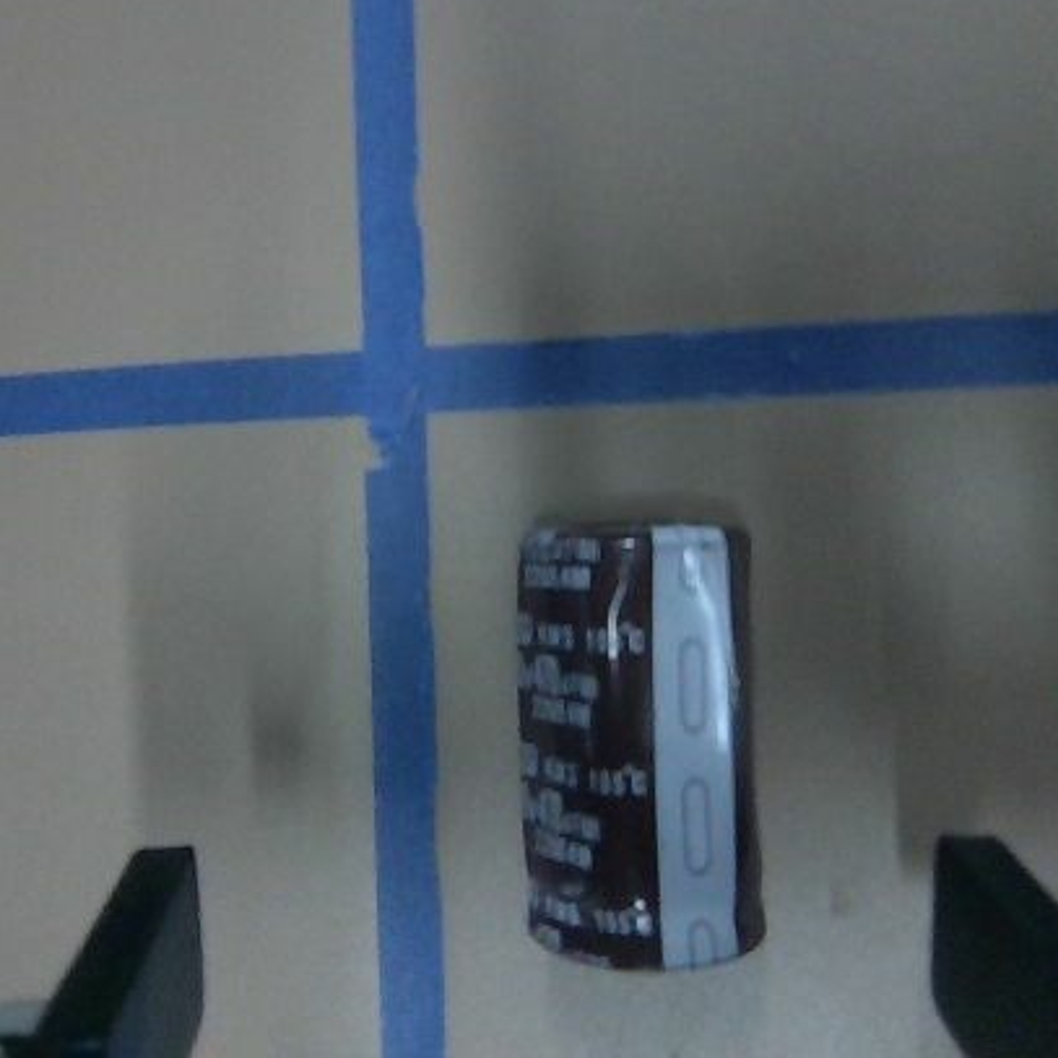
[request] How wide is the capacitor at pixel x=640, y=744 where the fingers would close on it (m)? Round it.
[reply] 0.03 m.
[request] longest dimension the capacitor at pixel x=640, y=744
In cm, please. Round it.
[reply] 5 cm.
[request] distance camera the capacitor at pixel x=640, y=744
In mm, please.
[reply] 139 mm.
